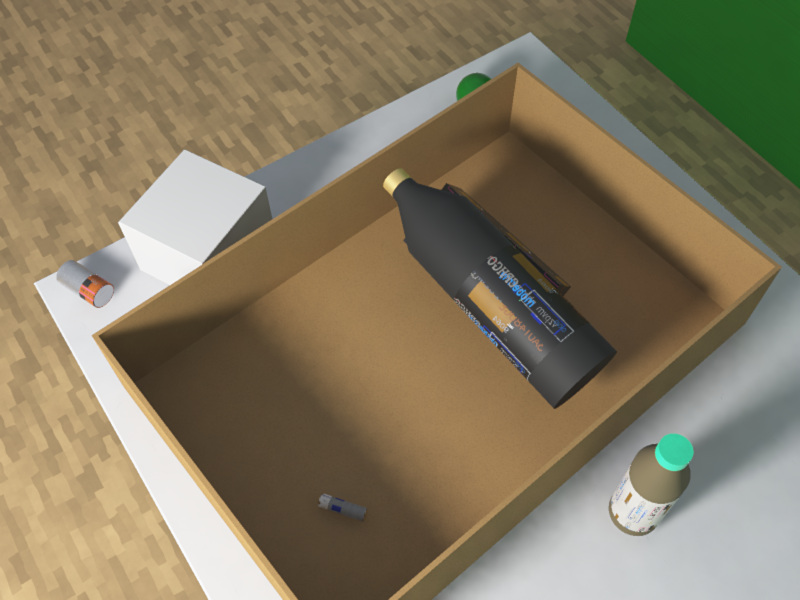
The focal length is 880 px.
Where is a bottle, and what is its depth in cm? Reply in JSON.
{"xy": [651, 485], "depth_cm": 80.1}
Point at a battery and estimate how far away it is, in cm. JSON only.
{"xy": [342, 507], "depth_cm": 90.5}
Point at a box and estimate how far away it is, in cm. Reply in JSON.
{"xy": [192, 216], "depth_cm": 100.0}
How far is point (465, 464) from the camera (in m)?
0.943
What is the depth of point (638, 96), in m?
2.076
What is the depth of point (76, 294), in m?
1.045
